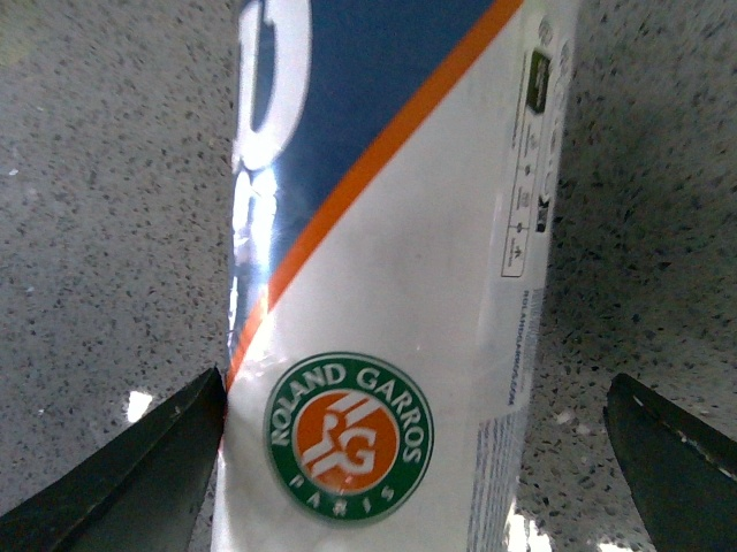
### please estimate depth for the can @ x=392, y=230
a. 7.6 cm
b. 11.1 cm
a.

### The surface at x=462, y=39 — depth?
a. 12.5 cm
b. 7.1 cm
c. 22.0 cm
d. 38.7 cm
b.

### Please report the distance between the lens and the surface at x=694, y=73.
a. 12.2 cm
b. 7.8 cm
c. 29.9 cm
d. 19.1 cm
a.

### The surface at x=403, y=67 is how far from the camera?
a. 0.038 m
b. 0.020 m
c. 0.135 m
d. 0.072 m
d.

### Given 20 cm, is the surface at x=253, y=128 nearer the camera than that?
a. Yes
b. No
a.

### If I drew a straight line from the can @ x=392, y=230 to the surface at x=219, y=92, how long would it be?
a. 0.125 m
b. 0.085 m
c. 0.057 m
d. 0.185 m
a.

